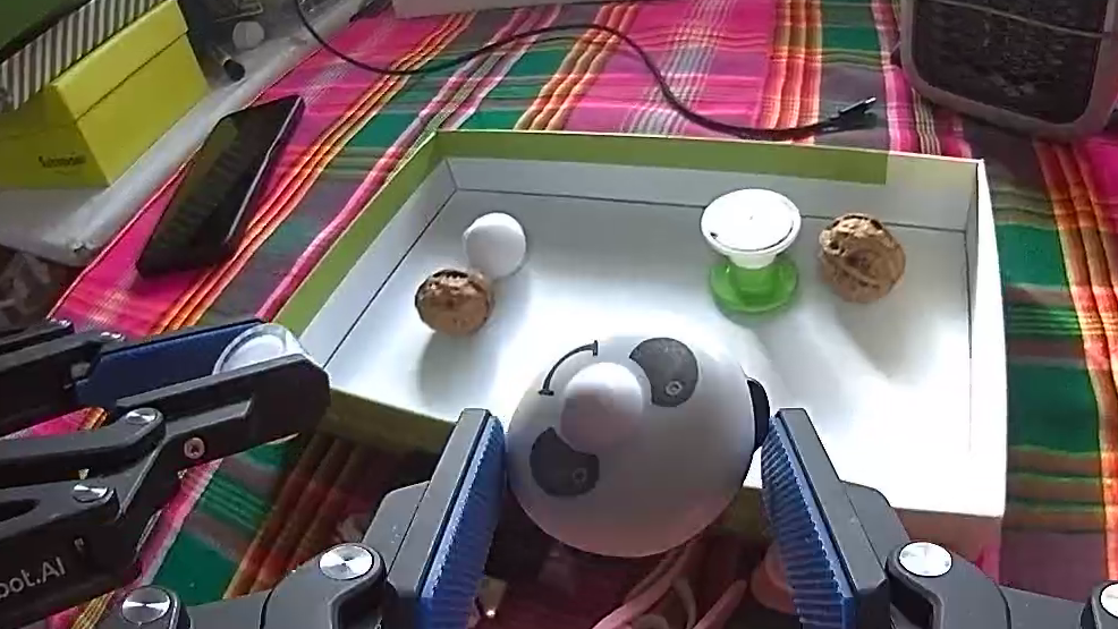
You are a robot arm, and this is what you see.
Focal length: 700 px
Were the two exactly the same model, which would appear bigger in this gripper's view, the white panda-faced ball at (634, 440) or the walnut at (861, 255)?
the white panda-faced ball
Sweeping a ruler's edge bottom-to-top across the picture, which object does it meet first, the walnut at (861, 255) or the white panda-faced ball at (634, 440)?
the white panda-faced ball
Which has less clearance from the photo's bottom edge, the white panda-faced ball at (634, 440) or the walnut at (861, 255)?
the white panda-faced ball
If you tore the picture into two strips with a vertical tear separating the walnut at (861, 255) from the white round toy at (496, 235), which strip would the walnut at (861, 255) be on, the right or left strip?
right
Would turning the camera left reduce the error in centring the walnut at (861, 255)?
no
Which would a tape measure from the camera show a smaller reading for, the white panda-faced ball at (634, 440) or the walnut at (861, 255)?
the white panda-faced ball
